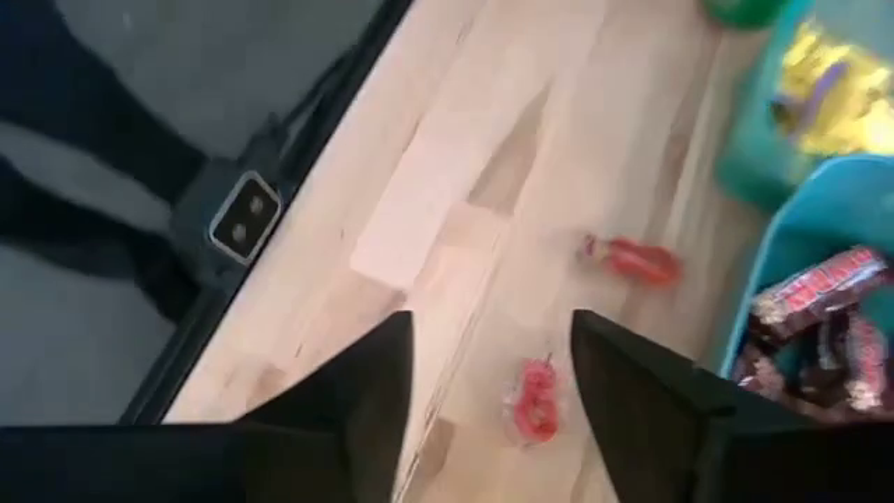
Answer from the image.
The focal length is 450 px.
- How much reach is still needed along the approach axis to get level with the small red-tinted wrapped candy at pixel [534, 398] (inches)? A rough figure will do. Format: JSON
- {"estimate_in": 5}
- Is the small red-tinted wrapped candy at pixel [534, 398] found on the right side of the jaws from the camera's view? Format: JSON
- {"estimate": true}
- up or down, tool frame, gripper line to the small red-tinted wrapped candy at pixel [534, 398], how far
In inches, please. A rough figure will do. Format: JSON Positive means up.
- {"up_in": -4}
